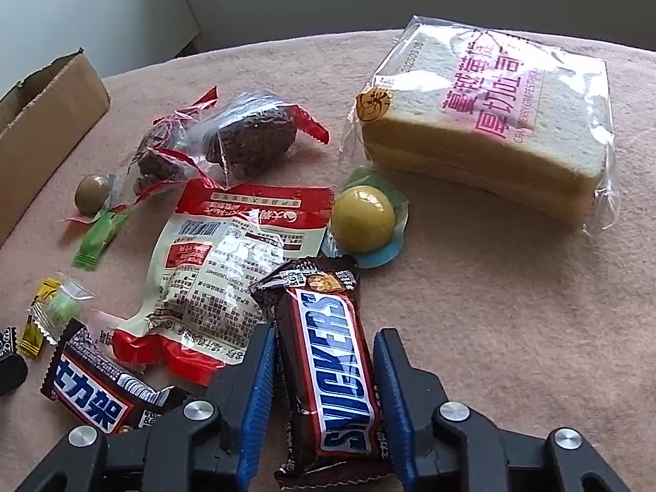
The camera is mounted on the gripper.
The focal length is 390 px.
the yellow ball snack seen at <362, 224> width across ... 1.0 in
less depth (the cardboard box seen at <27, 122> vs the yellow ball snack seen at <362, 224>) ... the yellow ball snack
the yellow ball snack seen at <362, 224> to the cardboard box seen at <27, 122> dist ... 10.7 in
